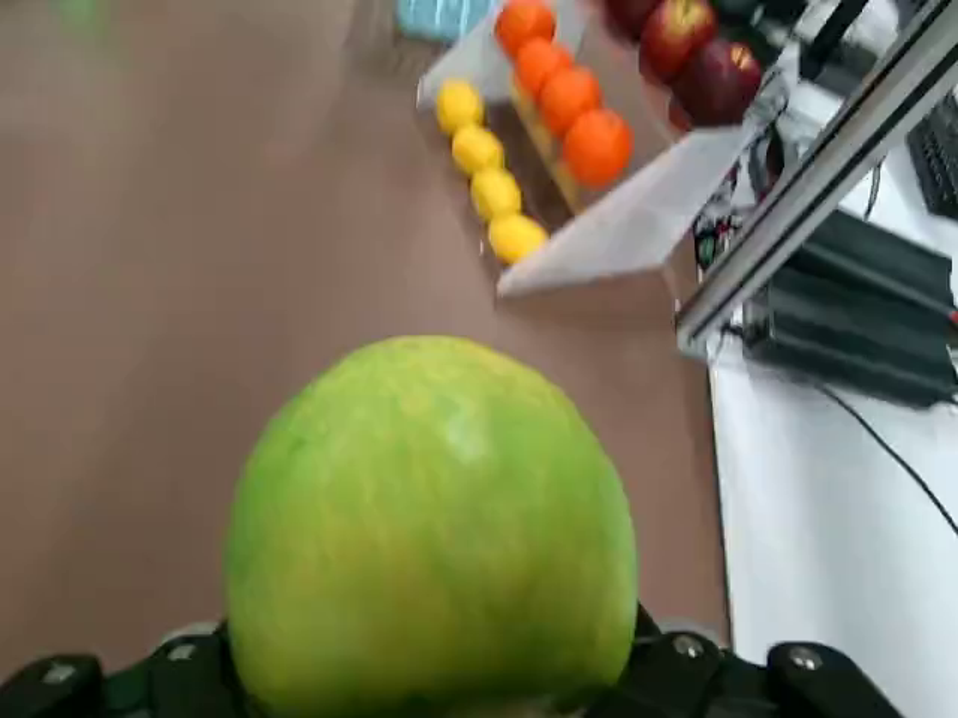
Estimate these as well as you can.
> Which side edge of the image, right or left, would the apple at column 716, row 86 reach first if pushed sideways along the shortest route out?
right
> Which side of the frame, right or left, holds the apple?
right
